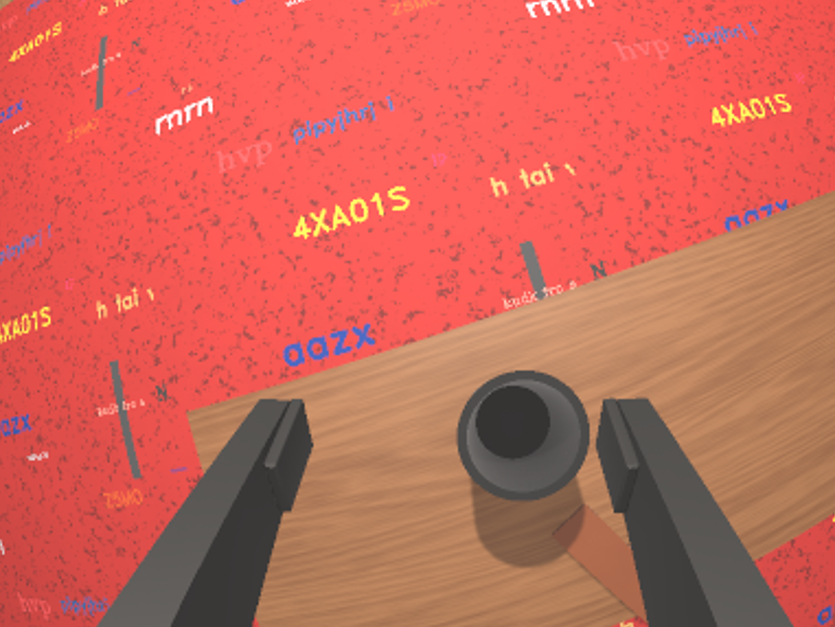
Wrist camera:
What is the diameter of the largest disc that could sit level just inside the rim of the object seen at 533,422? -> 5.4 centimeters
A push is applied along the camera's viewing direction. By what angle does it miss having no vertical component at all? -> 80 deg
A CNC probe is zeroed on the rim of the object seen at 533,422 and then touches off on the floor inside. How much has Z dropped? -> 8.1 centimeters
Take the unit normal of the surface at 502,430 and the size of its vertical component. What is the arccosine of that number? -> 0 deg
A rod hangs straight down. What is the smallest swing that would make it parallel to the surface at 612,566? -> 90 deg
